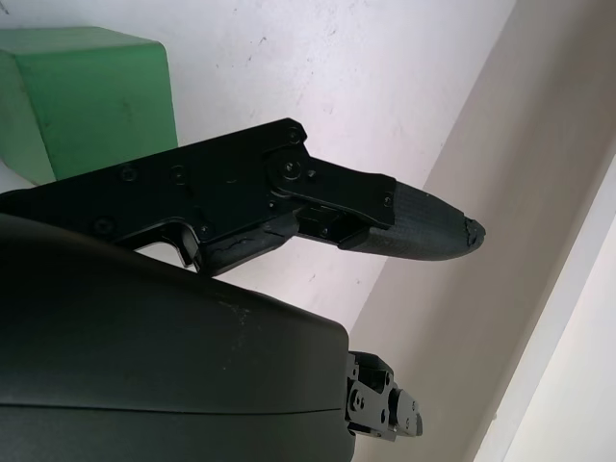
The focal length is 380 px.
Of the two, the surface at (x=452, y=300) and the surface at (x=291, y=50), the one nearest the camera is the surface at (x=291, y=50).
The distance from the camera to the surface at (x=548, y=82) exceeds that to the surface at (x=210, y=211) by 65.8 centimeters.
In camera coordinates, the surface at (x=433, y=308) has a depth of 67.0 centimeters.
